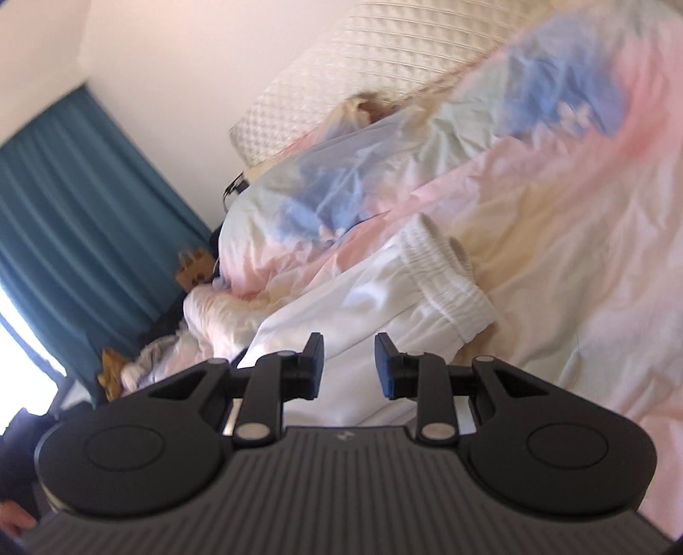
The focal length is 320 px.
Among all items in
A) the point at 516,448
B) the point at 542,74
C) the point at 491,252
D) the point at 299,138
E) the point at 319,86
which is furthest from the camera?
the point at 299,138

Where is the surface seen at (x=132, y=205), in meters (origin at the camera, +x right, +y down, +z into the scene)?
(-1.476, -0.408, 1.786)

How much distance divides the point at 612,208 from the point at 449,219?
246 millimetres

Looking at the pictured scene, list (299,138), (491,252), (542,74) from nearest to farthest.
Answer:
(491,252) → (542,74) → (299,138)

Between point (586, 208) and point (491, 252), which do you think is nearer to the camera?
point (586, 208)

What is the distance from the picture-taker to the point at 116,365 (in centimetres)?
129.3

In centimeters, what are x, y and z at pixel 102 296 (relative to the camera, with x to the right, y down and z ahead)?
(-155.9, 19.4, 157.4)

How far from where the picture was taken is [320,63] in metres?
0.911

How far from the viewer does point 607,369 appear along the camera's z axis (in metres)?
0.173

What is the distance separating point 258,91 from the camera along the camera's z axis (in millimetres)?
1161

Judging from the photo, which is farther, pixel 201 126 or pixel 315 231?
pixel 201 126

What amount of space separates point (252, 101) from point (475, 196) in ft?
3.803

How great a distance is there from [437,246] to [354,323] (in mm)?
121

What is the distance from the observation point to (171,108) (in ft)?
4.693

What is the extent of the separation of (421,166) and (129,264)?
77.26 inches

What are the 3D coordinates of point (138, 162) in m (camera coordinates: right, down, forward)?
(-1.498, -0.743, 1.834)

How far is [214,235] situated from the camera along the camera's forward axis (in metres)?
1.945

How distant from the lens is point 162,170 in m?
1.882

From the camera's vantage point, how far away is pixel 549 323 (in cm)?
23.7

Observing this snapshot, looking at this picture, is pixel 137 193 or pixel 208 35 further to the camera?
pixel 137 193

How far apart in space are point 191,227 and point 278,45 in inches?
59.65

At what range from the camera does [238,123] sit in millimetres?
1310

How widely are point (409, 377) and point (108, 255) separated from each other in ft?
7.232
